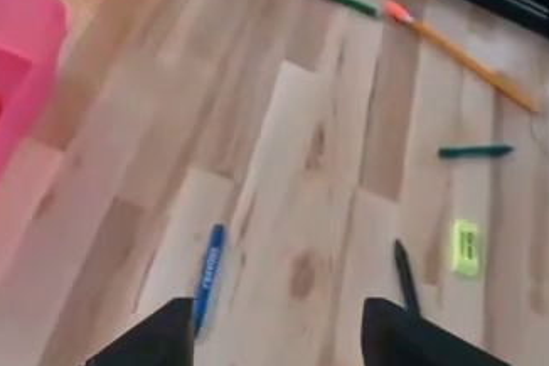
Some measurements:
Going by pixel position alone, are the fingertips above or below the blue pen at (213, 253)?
Below.

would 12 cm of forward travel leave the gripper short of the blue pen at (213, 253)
Yes.

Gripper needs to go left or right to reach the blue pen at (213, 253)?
Left.

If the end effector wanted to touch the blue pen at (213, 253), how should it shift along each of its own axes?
Left: 2.9 cm, down: 9.5 cm, forward: 27.1 cm.

